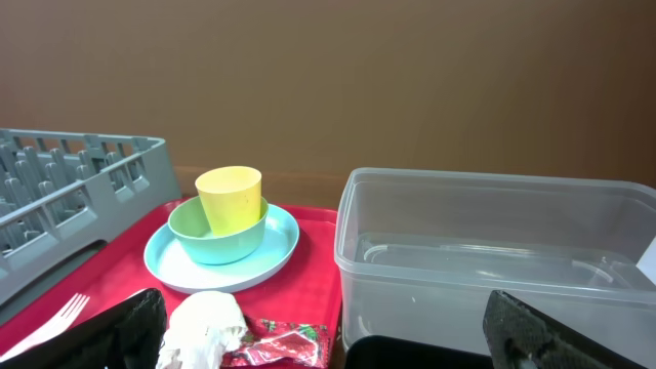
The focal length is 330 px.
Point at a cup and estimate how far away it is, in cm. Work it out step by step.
Pixel: (229, 186)
Edges: (203, 208), (260, 189)
Size in pixels = sqrt((260 - 203)^2 + (208 - 189)^2) = 60 px
Physical size ≈ 6.9 cm
Distance from the camera = focal length * physical size / size in pixels = 330 * 6.9 / 60 = 38.0 cm
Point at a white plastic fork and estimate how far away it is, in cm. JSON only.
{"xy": [59, 322], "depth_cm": 31.0}
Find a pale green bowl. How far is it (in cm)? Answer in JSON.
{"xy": [210, 249], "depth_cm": 36.1}
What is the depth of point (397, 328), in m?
0.278
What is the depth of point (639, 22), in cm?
45.1
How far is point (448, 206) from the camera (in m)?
0.388
